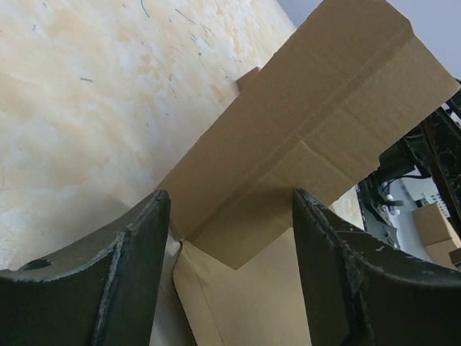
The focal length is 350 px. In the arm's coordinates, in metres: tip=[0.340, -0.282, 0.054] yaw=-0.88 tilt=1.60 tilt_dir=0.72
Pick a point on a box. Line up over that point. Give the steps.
Box: pixel (353, 82)
Spot straight below the gripper: (229, 197)
Offset right in the image ≈ -0.002 m
Offset up in the image ≈ 0.017 m
Image right, in the arm's axes = (cos(yaw), sin(yaw)) = (cos(-0.88), sin(-0.88)) = (0.637, -0.771)
Image up, in the arm's axes = (-sin(yaw), cos(yaw)) = (0.771, 0.637)
Move = offset right · image right + offset up · image up = -0.002 · (0.637, -0.771) + 0.017 · (0.771, 0.637) = (0.012, 0.012) m
Goal = tip + move = (0.340, -0.282) + (0.012, 0.012) = (0.352, -0.270) m
Length of the move = √(0.012² + 0.012²) = 0.017 m
Lined up already (within 0.02 m)? 0.017 < 0.02, so yes
